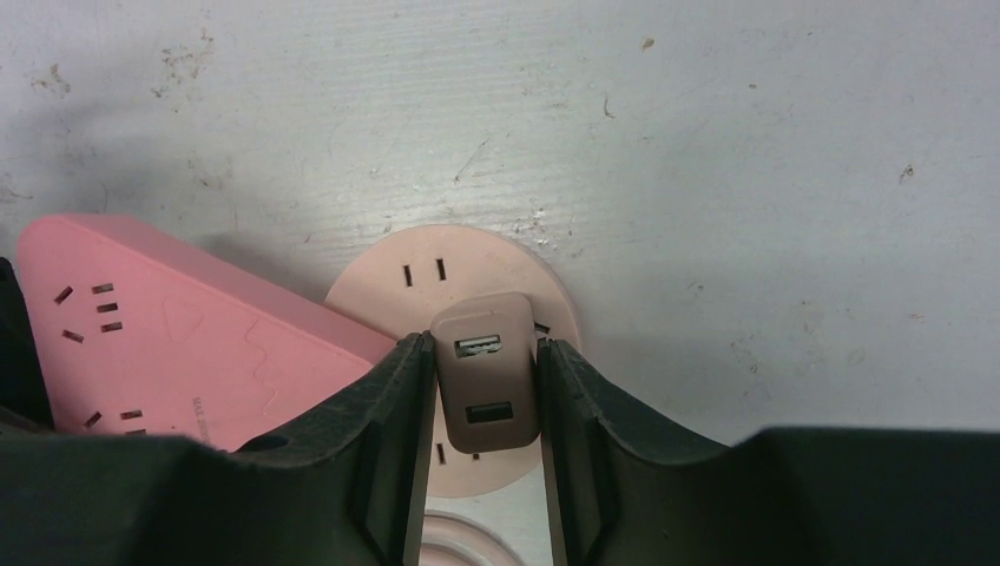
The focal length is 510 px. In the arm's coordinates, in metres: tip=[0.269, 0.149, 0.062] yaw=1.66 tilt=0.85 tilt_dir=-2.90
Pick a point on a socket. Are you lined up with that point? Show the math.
Socket: pixel (435, 265)
Where the gripper would land, going straight down: (485, 344)
Offset right in the picture ≈ -0.027 m
Offset up in the picture ≈ 0.023 m
Picture right, in the arm's axes = (cos(yaw), sin(yaw)) = (cos(1.66), sin(1.66)) = (-0.089, 0.996)
Picture up, in the arm's axes = (-sin(yaw), cos(yaw)) = (-0.996, -0.089)
Move = offset right × picture right + offset up × picture up = -0.027 × (-0.089, 0.996) + 0.023 × (-0.996, -0.089) = (-0.021, -0.029) m
Target = tip + move = (0.269, 0.149) + (-0.021, -0.029) = (0.248, 0.120) m
Distance to move = √((-0.021)² + (-0.029)²) = 0.036 m
Lined up (within 0.02 m)? 0.036 ≥ 0.02, so no
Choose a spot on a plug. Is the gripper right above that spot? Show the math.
Plug: pixel (484, 327)
Where the gripper would land, going straight down: (485, 344)
Offset right in the picture ≈ 0.001 m
Offset up in the picture ≈ 0.006 m
Picture right, in the arm's axes = (cos(yaw), sin(yaw)) = (cos(1.66), sin(1.66)) = (-0.089, 0.996)
Picture up, in the arm's axes = (-sin(yaw), cos(yaw)) = (-0.996, -0.089)
Move = offset right × picture right + offset up × picture up = 0.001 × (-0.089, 0.996) + 0.006 × (-0.996, -0.089) = (-0.006, 0.000) m
Target = tip + move = (0.269, 0.149) + (-0.006, 0.000) = (0.263, 0.149) m
Distance to move = √((-0.006)² + 0.000²) = 0.006 m
Lined up (within 0.02 m)? 0.006 < 0.02, so yes
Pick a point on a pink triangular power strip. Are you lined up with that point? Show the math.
Pink triangular power strip: pixel (185, 350)
Where the gripper would land, going straight down: (485, 344)
Offset right in the picture ≈ -0.097 m
Offset up in the picture ≈ -0.004 m
Picture right, in the arm's axes = (cos(yaw), sin(yaw)) = (cos(1.66), sin(1.66)) = (-0.089, 0.996)
Picture up, in the arm's axes = (-sin(yaw), cos(yaw)) = (-0.996, -0.089)
Move = offset right × picture right + offset up × picture up = -0.097 × (-0.089, 0.996) + (-0.004) × (-0.996, -0.089) = (0.013, -0.096) m
Target = tip + move = (0.269, 0.149) + (0.013, -0.096) = (0.282, 0.053) m
Distance to move = √(0.013² + (-0.096)²) = 0.097 m
Lined up (within 0.02 m)? 0.097 ≥ 0.02, so no
